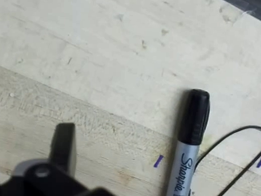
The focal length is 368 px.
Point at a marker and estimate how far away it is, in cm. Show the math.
Position in the image: (183, 168)
Edges: (173, 151), (197, 157)
Apparent size = √((197 − 173)² + (157 − 151)²) = 25 px
True size ≈ 2.3 cm
Distance from the camera = focal length × true size ÷ apparent size = 368 × 2.3 ÷ 25 = 33.9 cm
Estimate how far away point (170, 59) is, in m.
0.342
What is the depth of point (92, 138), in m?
0.350
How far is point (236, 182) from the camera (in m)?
0.389
